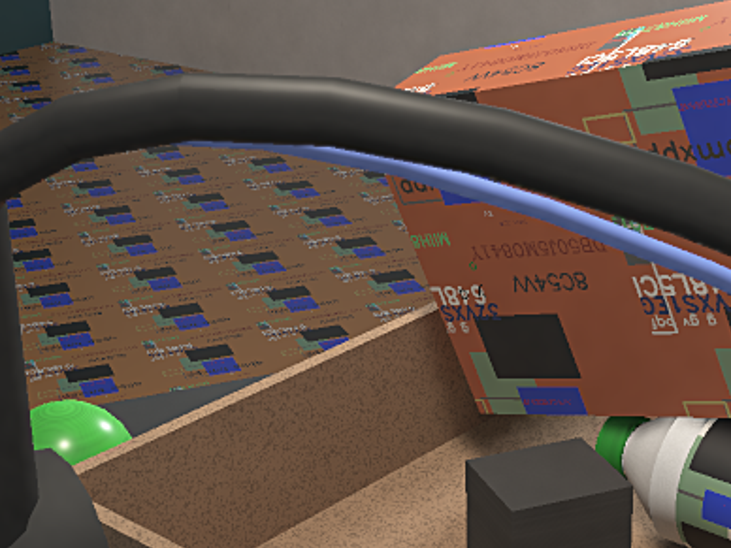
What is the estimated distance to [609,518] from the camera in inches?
24.05

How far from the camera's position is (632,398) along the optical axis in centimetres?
66.6

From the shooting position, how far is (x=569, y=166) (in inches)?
8.84

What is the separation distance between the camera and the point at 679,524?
2.126 feet

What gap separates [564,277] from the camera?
0.656m

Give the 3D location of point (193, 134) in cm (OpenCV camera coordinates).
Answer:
(-2.6, -2.1, 23.7)

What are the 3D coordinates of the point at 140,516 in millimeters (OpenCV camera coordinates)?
(-89, 97, 630)

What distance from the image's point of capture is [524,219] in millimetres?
654

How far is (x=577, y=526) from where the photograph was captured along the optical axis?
0.607 meters

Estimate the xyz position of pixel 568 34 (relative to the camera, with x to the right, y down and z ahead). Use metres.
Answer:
(0.085, -0.101, 0.666)

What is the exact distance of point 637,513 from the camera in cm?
70.3

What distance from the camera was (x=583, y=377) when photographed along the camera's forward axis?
2.225 ft
